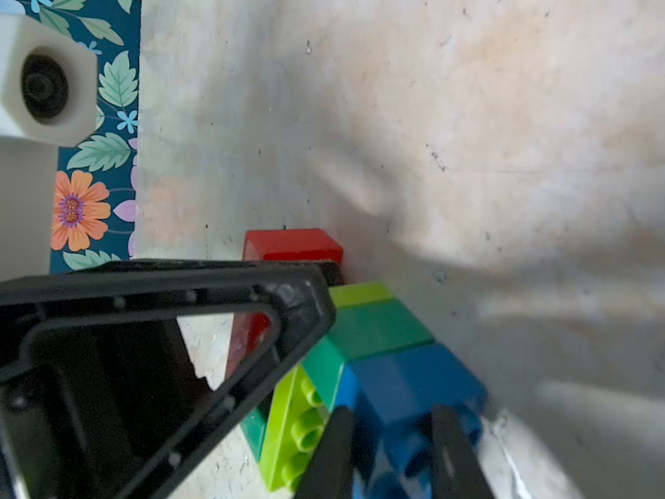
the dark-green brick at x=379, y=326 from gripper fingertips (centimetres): 3
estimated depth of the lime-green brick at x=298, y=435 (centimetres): 12
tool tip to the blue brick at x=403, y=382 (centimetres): 1
